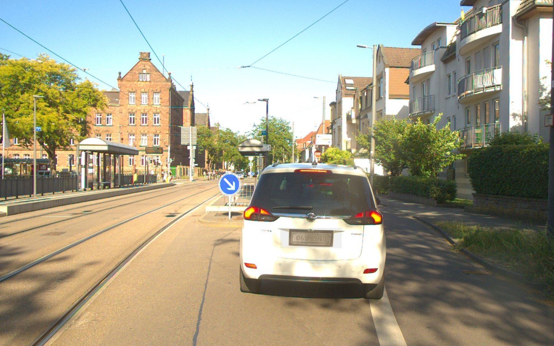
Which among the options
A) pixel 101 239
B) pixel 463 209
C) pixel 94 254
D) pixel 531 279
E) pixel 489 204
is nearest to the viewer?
pixel 531 279

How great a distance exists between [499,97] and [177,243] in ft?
68.1

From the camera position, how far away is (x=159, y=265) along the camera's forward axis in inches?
332

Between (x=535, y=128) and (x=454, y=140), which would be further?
(x=454, y=140)

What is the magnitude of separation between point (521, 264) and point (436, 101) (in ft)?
92.0

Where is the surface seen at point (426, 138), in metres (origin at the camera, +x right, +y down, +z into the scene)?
(8.18, -1.81, 27.69)

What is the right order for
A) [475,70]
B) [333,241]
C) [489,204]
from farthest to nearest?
[475,70] → [489,204] → [333,241]

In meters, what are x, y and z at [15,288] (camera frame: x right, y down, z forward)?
(-3.41, 1.45, 6.79)

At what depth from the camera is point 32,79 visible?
174 feet

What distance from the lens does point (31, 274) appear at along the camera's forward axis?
7730mm

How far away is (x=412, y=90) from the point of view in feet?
132

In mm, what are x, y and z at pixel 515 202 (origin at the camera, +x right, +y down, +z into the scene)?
(7628, 895, 16190)

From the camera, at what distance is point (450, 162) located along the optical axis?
28.5m

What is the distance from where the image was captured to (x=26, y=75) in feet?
172

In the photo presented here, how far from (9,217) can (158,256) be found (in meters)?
10.2

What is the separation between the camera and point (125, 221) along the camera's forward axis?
16.0 metres

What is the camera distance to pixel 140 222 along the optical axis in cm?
1559

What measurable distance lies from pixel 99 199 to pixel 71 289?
2152cm

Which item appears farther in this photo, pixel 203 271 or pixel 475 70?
pixel 475 70

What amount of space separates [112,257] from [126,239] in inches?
97.5

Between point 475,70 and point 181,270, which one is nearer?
point 181,270

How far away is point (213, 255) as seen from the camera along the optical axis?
9.22 m

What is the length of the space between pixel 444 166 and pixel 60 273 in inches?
1190
